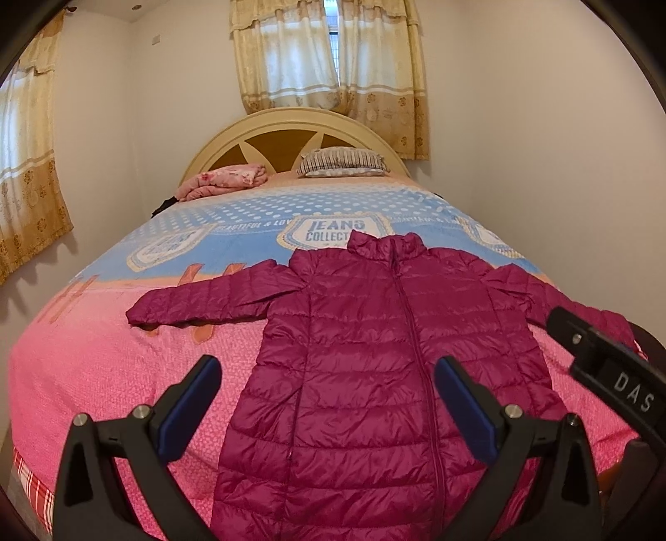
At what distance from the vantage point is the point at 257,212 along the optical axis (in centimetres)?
94.9

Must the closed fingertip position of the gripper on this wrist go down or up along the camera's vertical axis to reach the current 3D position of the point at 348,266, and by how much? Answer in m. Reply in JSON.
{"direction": "up", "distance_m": 0.068}

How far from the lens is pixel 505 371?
258 millimetres

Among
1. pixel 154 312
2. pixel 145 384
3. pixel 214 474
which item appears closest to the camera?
pixel 214 474

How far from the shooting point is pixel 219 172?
1.362 m

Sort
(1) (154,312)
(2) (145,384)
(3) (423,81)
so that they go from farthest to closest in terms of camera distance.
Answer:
(3) (423,81) → (1) (154,312) → (2) (145,384)

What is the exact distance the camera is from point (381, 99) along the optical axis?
1.555 metres

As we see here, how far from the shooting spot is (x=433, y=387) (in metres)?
0.267

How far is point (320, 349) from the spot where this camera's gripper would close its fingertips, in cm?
20.7

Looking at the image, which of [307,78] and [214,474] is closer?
[214,474]

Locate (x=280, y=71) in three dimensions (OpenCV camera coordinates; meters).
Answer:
(-0.347, -1.640, 1.444)

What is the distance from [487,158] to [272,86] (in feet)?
5.910

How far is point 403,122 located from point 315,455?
2096 millimetres

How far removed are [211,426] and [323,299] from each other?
260 millimetres

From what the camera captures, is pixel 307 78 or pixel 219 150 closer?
pixel 307 78

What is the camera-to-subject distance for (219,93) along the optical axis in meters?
1.492

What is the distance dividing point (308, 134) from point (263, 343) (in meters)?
1.810

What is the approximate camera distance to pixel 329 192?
1167mm

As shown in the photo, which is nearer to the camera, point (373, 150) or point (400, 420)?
point (400, 420)

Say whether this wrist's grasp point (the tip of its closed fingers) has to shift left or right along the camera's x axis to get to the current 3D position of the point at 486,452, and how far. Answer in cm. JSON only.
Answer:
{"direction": "right", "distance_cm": 5.1}

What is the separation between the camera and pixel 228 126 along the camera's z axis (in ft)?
5.293

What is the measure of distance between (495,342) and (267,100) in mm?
2102

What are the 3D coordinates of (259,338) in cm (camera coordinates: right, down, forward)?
(-10.0, 8.3, 36.7)

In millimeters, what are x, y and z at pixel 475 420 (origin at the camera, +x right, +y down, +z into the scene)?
(51, 47, 66)

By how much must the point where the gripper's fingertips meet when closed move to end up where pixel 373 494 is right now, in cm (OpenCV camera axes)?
(4.7, 17.1, 5.1)

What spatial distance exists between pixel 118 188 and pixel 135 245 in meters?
1.382

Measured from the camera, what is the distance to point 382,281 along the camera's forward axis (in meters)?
0.472
